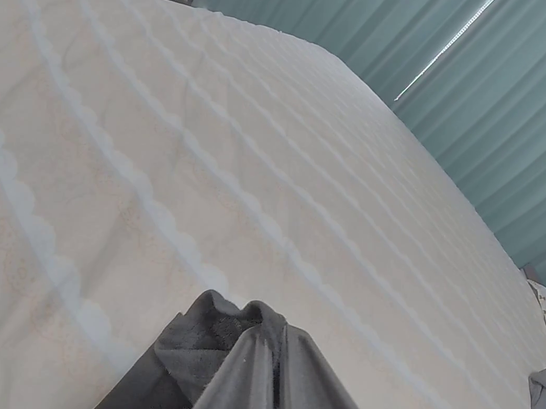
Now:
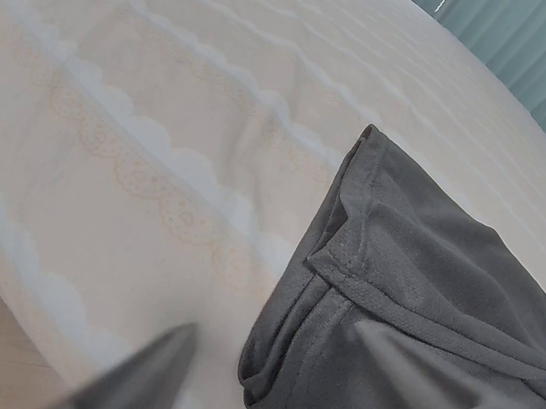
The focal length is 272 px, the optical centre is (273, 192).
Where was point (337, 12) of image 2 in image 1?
[251, 114]
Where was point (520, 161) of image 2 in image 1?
[444, 289]
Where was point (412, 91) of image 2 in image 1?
[305, 225]
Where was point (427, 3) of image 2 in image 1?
[388, 91]
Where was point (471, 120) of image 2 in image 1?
[385, 249]
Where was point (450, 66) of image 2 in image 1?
[385, 172]
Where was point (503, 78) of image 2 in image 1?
[453, 170]
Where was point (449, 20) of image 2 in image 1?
[407, 109]
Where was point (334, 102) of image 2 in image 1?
[161, 265]
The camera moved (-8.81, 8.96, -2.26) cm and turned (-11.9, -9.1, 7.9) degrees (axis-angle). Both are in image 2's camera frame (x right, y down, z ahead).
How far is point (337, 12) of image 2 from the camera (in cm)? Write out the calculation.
Same point in image 1: (251, 114)
Lens distortion: too large to triangulate
Depth by eye ≈ 34.8 cm
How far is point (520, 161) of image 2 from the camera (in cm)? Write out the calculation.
Same point in image 1: (444, 289)
Lens distortion: too large to triangulate
Depth by eye ≈ 37.3 cm
